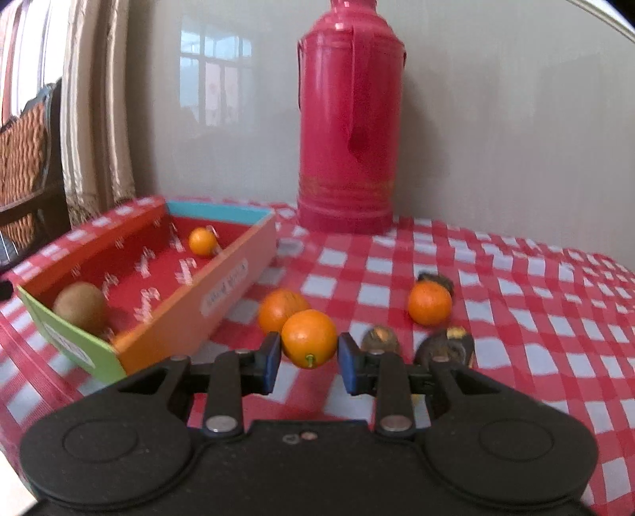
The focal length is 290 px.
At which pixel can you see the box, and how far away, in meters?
(159,286), 0.282 meters

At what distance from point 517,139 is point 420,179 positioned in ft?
0.673

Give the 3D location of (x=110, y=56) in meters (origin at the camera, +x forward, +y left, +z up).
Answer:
(0.428, 0.462, 0.491)

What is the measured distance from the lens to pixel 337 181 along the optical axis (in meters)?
0.373

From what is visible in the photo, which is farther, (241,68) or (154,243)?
(241,68)

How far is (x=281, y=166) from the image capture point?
54.4cm

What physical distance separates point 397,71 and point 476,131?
0.197 meters

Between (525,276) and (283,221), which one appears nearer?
(525,276)

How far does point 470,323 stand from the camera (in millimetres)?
246

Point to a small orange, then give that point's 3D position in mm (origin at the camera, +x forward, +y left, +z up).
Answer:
(203, 241), at (328, 123, 32)

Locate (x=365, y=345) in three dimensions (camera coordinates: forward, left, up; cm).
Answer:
(20.1, -3.9, -5.3)

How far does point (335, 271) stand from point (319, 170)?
5.64 inches

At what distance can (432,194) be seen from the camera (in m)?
0.483

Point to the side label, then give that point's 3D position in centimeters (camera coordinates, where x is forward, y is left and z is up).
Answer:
(224,293), at (23.7, 7.0, -1.9)

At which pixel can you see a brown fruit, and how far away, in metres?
(79, 304), 0.184 metres

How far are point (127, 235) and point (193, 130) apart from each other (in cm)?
36.7

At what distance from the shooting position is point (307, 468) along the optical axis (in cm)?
4.5

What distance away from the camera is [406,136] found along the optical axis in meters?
0.454

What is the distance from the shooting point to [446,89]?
0.393 m

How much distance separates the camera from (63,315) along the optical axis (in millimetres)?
170

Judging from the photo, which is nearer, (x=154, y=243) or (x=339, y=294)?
(x=339, y=294)
